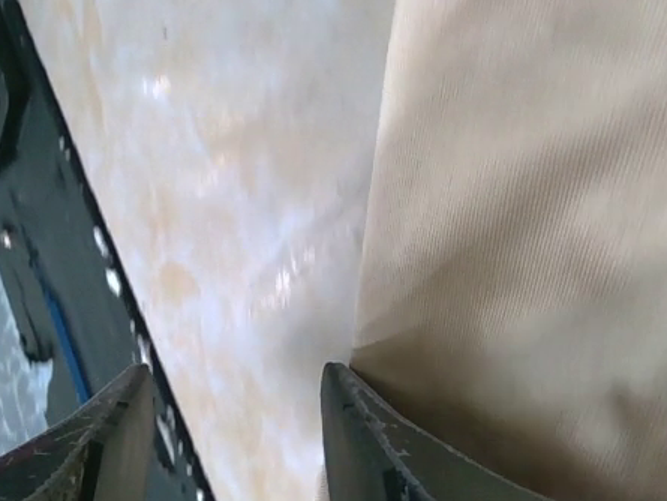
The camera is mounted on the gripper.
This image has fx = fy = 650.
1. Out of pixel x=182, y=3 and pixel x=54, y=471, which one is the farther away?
Pixel x=182, y=3, by depth.
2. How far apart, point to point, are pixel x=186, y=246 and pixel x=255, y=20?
My estimate is 0.070 m.
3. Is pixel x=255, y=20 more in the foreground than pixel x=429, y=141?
Nope.
